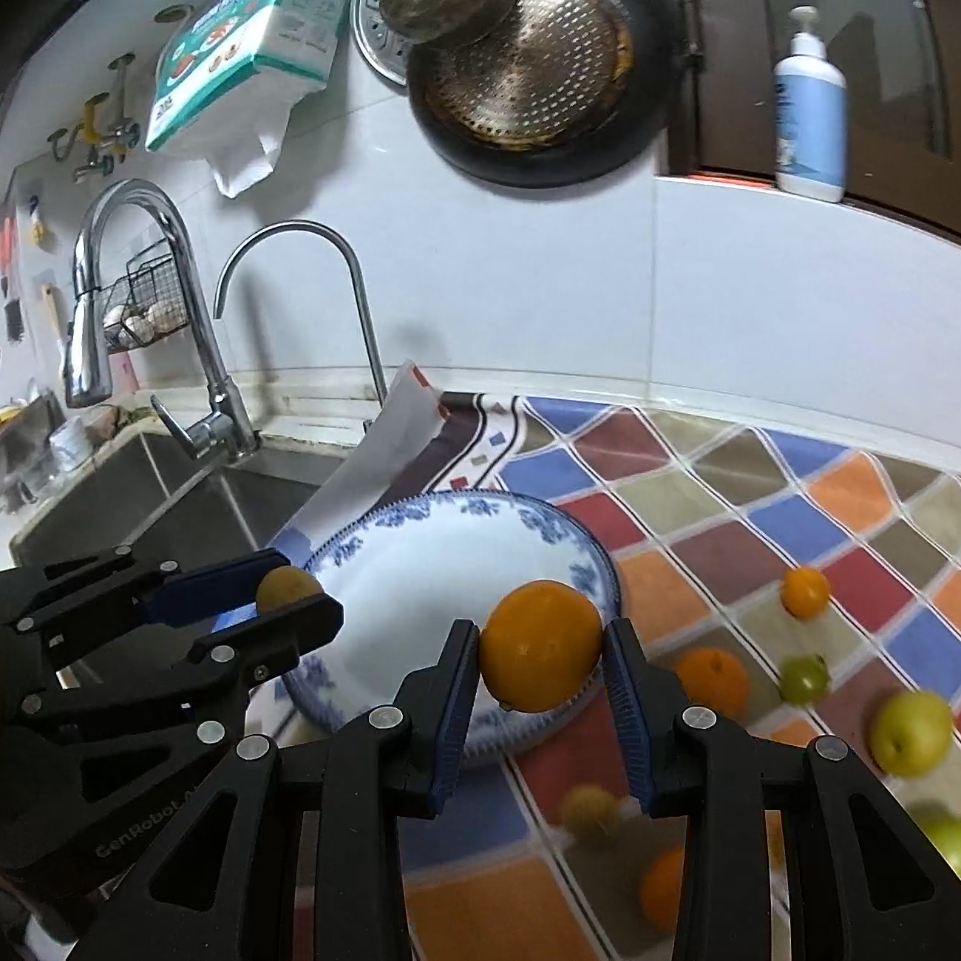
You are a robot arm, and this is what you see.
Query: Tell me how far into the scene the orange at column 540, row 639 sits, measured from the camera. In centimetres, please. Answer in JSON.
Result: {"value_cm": 11.2}
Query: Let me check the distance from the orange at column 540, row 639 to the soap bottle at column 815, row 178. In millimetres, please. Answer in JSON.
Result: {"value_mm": 385}
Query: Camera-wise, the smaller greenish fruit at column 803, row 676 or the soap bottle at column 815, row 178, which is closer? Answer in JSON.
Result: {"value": "smaller greenish fruit"}
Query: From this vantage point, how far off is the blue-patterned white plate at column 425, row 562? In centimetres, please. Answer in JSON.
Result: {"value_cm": 31.0}
